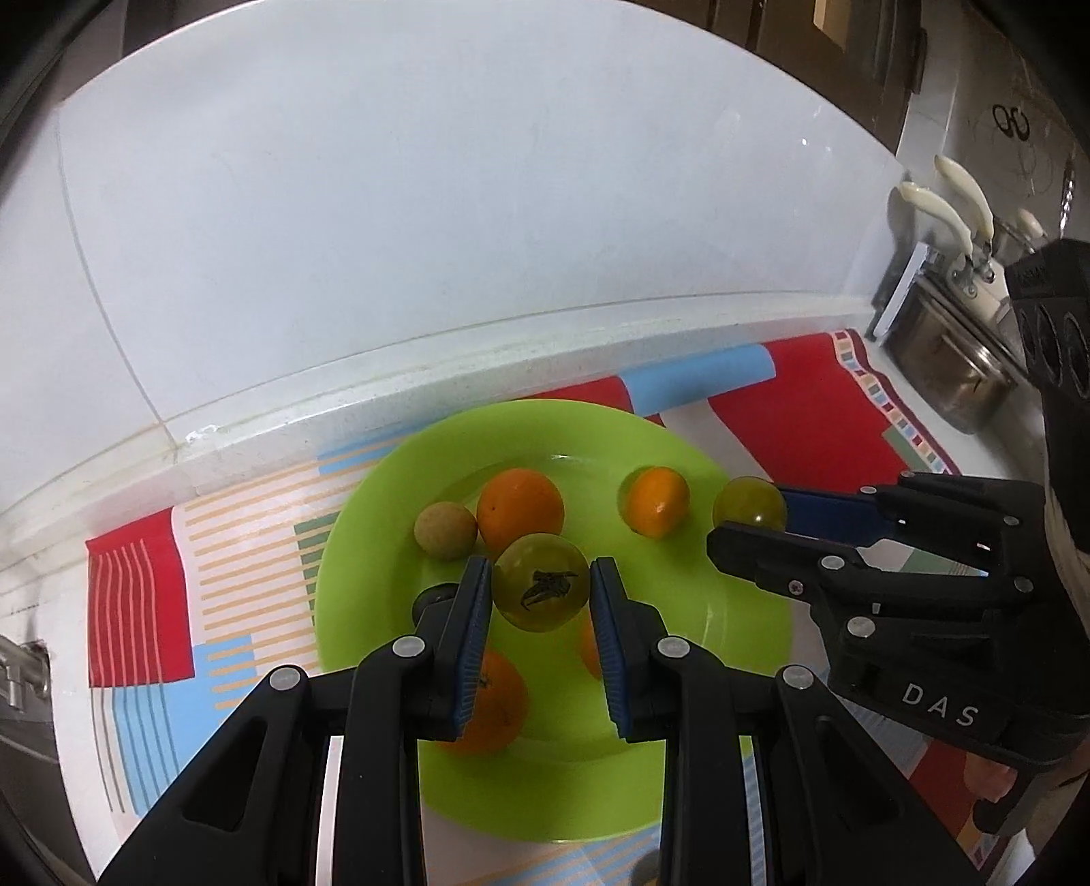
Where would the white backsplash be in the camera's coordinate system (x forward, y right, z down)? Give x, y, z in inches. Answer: (6.3, -2.3, -3.9)
